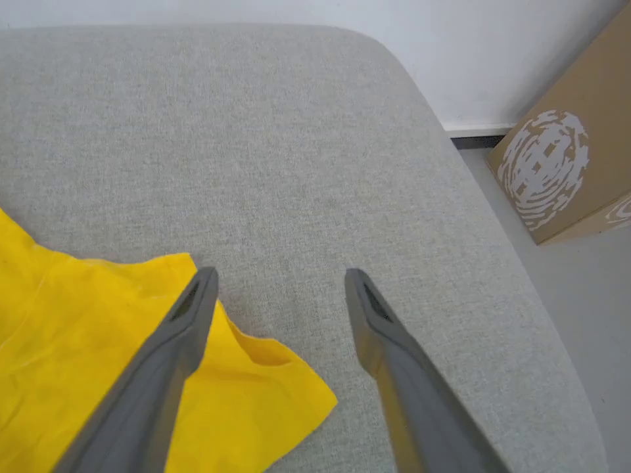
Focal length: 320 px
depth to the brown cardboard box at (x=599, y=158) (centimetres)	57.5
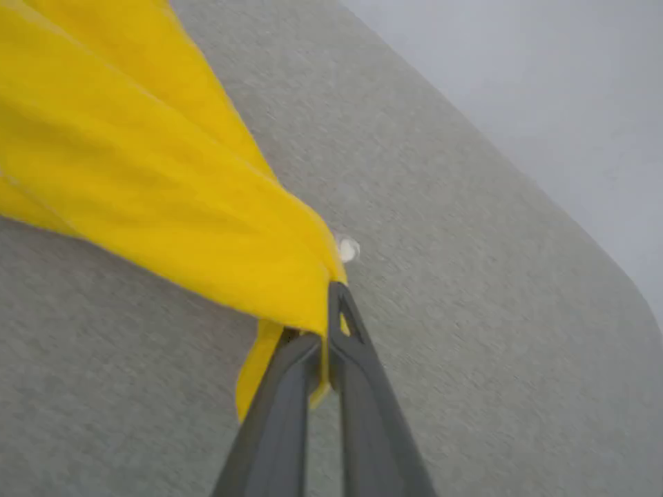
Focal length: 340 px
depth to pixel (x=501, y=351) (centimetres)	21.3
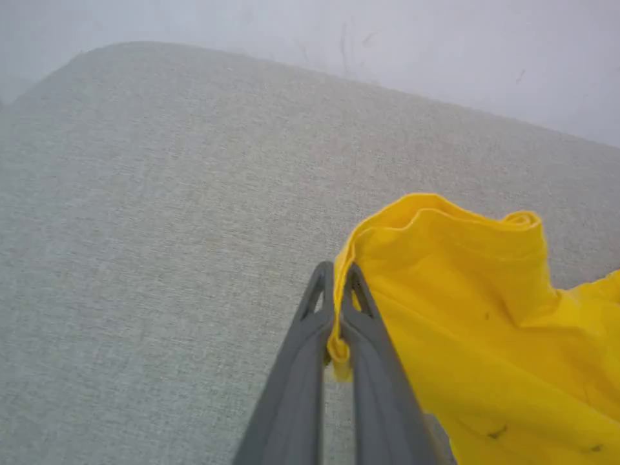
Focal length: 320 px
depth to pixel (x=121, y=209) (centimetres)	21.8
